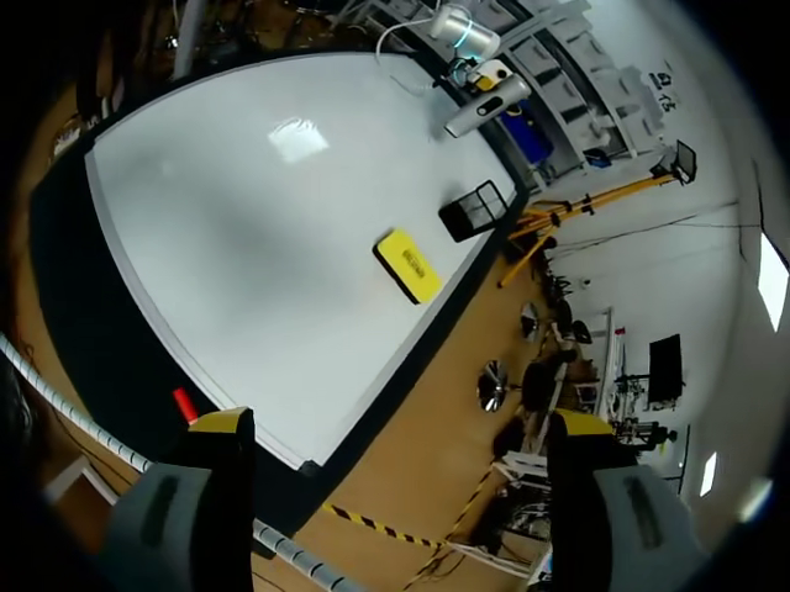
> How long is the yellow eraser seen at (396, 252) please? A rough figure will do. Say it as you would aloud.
One hundred eleven millimetres
